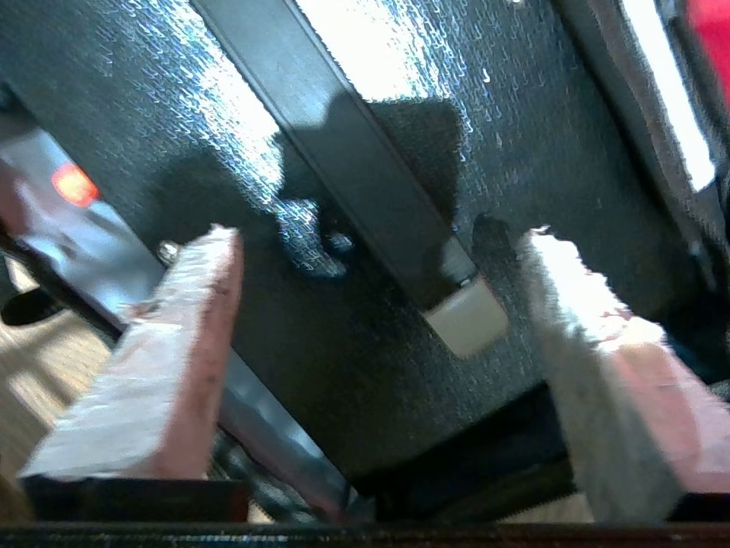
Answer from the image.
- direct distance the surface at (273, 497)–the black strap at (352, 167): 13 cm
- the black strap at (352, 167) depth from viewpoint: 15 cm
- Euclidean the surface at (306, 38)–the surface at (404, 457): 16 cm
- the surface at (71, 499)–the surface at (723, 273) distance: 22 cm
- farther target (the surface at (723, 273), the surface at (71, 499)): The surface at (723, 273)
- sensor-to-surface at (273, 497) distance: 19 cm
